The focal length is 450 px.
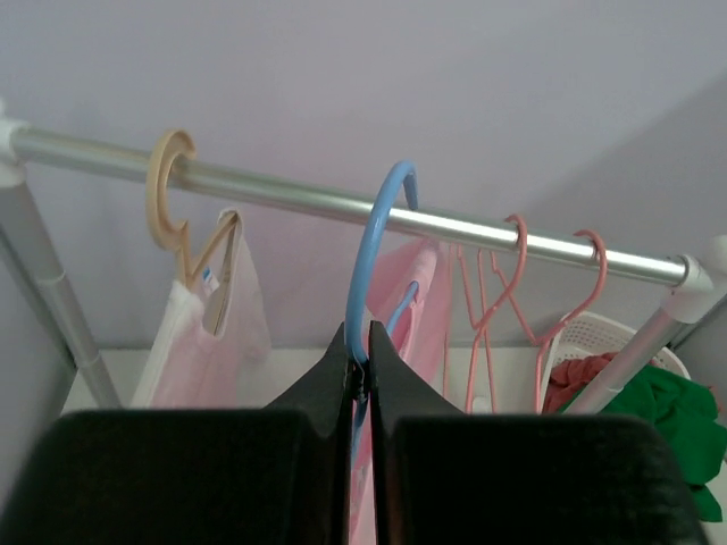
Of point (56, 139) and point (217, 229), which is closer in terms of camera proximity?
point (56, 139)

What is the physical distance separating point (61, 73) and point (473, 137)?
17.86 inches

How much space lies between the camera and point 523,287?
2.593 feet

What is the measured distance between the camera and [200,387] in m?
0.381

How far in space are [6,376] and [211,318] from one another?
0.375 metres

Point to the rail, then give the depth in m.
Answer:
[284,199], 0.278 m

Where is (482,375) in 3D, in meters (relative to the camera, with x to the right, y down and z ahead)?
(0.216, 0.186, 0.832)

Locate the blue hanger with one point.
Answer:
(369, 239)

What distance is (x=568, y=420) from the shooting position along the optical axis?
0.035 m

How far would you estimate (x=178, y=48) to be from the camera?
0.436 metres

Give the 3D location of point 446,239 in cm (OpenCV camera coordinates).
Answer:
(5.0, -2.3, 28.1)

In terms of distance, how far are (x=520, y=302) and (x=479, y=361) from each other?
0.138m

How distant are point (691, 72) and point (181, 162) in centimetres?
59.6

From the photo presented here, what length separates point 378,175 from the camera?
1.893 feet

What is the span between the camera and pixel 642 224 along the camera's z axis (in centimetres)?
71.4

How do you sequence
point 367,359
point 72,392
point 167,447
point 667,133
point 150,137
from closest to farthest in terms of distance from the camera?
1. point 167,447
2. point 367,359
3. point 150,137
4. point 667,133
5. point 72,392

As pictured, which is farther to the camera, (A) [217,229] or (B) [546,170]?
(B) [546,170]

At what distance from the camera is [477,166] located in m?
0.587

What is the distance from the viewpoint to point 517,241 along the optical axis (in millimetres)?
280
